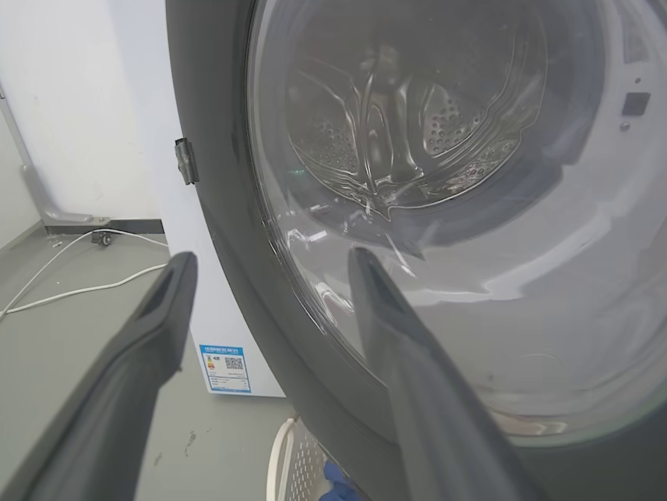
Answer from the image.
Operator: Is it the point at x=137, y=77 or the point at x=126, y=172 that's closer to the camera?
Robot: point at x=137, y=77
Operator: depth of the point at x=22, y=319
In centimeters, please. Just the number.
Robot: 83.2
Operator: Say the depth of the point at x=21, y=211. In centimeters, please. Just the number.
Robot: 100.7
Operator: What's the z-distance of the point at x=86, y=277 from the camera? In centimeters, please. Just the number.
Robot: 96.4
Operator: Estimate how far the point at x=22, y=319 lies from the point at x=137, y=77 in the physical scene. In centimeters, please. Just the number.
Robot: 80.2
